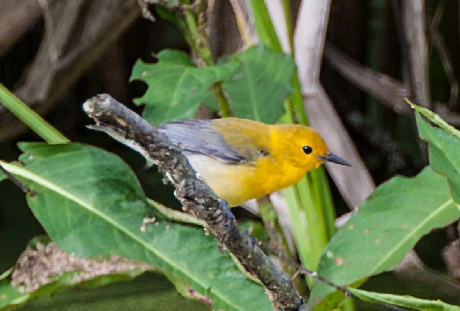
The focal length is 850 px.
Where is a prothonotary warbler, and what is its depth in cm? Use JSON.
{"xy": [248, 154], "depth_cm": 40.6}
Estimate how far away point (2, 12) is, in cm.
47.7
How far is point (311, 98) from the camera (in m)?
0.451
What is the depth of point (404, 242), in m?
0.368
